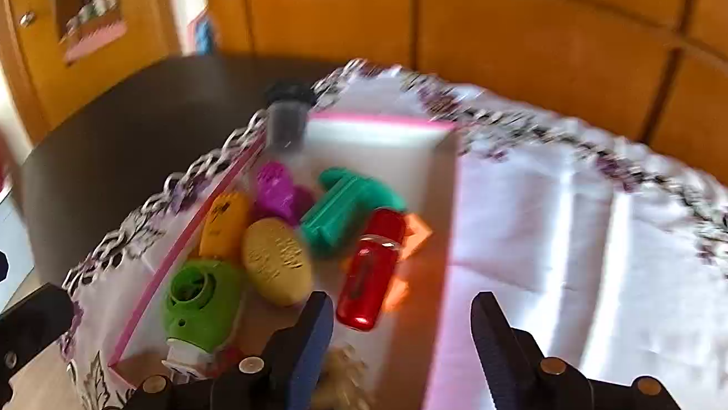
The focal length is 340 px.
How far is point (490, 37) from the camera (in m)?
0.438
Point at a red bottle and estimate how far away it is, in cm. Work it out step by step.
Location: (373, 265)
Edges: (351, 261), (392, 275)
Span in the image = √((392 − 351)² + (275 − 261)²) = 43 px
Real span ≈ 2.5 cm
Distance = focal length × real span / span in the image = 340 × 2.5 / 43 = 19.8 cm
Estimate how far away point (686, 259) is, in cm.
24.5
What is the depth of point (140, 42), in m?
1.273
